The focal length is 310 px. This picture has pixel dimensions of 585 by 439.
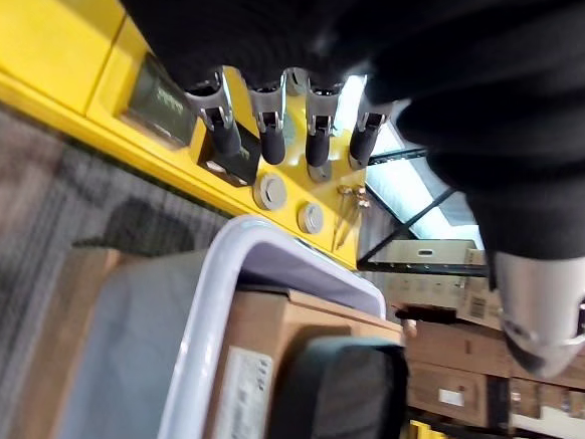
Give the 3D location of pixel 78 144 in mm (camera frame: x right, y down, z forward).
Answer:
(-424, -149, 635)

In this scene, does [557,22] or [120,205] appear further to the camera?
[120,205]

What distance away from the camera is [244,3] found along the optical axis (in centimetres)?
6.3

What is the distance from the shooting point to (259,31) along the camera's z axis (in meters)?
0.068

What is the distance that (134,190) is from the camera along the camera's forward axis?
0.708 meters

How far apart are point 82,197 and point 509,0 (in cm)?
74.4

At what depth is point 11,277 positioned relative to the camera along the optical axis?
0.542 metres

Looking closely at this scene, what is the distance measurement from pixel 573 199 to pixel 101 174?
753 mm

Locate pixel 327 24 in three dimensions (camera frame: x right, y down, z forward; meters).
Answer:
(0.007, -0.036, 0.061)

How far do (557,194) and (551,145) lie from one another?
0.031 m

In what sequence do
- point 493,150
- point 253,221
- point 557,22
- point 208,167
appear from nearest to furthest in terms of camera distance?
point 557,22 < point 493,150 < point 253,221 < point 208,167

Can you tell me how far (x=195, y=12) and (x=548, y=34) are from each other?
6.4 cm

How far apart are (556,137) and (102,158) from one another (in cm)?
75.9

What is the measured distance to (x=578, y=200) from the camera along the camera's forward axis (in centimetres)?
8.8

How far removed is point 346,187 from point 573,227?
87.1 centimetres

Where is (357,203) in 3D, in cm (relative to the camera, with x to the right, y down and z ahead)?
(20.7, -5.0, 99.9)

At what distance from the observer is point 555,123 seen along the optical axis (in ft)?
0.205

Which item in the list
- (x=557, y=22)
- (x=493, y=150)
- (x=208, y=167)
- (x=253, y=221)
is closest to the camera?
(x=557, y=22)

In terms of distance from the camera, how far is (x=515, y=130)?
65 mm

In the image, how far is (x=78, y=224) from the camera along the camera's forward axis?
0.629 metres

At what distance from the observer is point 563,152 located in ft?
0.223

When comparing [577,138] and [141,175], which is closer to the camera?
[577,138]

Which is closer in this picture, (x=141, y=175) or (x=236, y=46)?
(x=236, y=46)
